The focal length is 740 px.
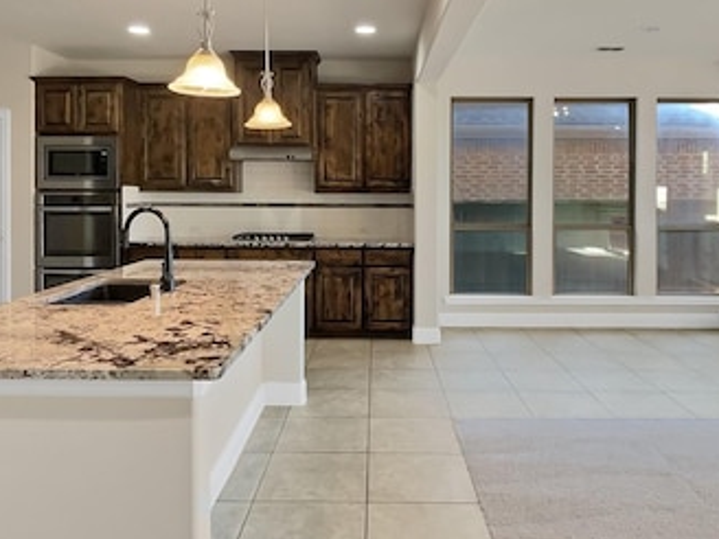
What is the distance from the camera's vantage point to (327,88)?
696cm

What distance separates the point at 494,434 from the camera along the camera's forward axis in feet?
13.0

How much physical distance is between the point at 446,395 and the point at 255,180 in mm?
3490

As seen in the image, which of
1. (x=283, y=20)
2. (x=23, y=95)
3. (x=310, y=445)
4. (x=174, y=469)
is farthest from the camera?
(x=23, y=95)

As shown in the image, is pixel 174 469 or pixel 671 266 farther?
pixel 671 266

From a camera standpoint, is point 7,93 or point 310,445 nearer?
point 310,445

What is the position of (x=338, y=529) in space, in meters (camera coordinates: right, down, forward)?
(-0.08, 0.99, 2.81)

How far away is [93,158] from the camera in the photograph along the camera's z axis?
686cm

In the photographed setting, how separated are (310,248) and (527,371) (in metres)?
2.41

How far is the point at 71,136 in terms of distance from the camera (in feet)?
22.4

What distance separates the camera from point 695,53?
6.77 m

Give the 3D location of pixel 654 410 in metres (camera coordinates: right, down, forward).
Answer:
(1.78, 0.85, 4.39)

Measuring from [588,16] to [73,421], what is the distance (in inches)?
192

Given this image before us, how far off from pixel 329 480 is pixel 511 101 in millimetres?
5124

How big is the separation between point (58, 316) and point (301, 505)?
1230 mm

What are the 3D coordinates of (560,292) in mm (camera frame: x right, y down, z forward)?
(2043, 236, 7460)

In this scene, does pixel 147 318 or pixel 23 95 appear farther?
pixel 23 95

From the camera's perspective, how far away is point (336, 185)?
7.08 metres

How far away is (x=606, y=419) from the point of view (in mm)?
4202

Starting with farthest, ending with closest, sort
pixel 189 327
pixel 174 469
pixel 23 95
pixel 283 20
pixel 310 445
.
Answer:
pixel 23 95
pixel 283 20
pixel 310 445
pixel 189 327
pixel 174 469

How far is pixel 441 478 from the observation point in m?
3.31

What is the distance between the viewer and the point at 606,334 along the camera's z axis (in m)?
7.05

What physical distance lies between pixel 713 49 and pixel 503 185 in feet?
7.34
